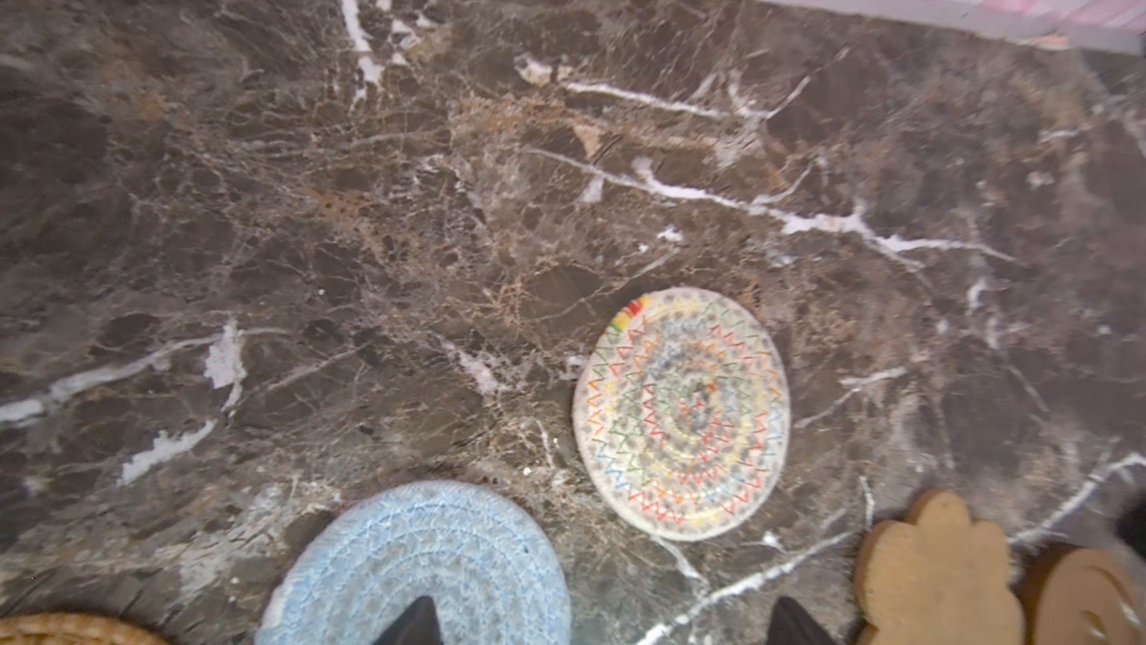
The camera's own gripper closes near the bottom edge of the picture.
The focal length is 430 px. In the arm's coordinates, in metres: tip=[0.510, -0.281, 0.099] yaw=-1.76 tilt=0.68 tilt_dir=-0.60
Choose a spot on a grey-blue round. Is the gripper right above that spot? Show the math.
Grey-blue round: at (438, 540)
Where the gripper would land: (533, 544)
Gap right in the picture ≈ -0.035 m
Gap up in the picture ≈ 0.003 m
Picture right, in the arm's axes = (cos(yaw), sin(yaw)) = (cos(-1.76), sin(-1.76)) = (-0.188, -0.982)
Picture up, in the arm's axes = (-sin(yaw), cos(yaw)) = (0.982, -0.188)
Move = gap right · picture right + gap up · picture up = -0.035 · (-0.188, -0.982) + 0.003 · (0.982, -0.188) = (0.010, 0.034) m
New position = tip + move = (0.510, -0.281) + (0.010, 0.034) = (0.520, -0.247) m
Distance to move = √(0.010² + 0.034²) = 0.035 m
Lined up (within 0.02 m)? 0.035 ≥ 0.02, so no
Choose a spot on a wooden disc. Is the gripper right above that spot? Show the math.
Wooden disc: at (1088, 618)
Where the gripper would land: (533, 544)
Gap right in the picture ≈ 0.334 m
Gap up in the picture ≈ -0.062 m
Picture right, in the arm's axes = (cos(yaw), sin(yaw)) = (cos(-1.76), sin(-1.76)) = (-0.188, -0.982)
Picture up, in the arm's axes = (-sin(yaw), cos(yaw)) = (0.982, -0.188)
Move = gap right · picture right + gap up · picture up = 0.334 · (-0.188, -0.982) + (-0.062) · (0.982, -0.188) = (-0.124, -0.316) m
New position = tip + move = (0.510, -0.281) + (-0.124, -0.316) = (0.386, -0.597) m
Distance to move = √((-0.124)² + (-0.316)²) = 0.339 m
Lined up (within 0.02 m)? 0.339 ≥ 0.02, so no
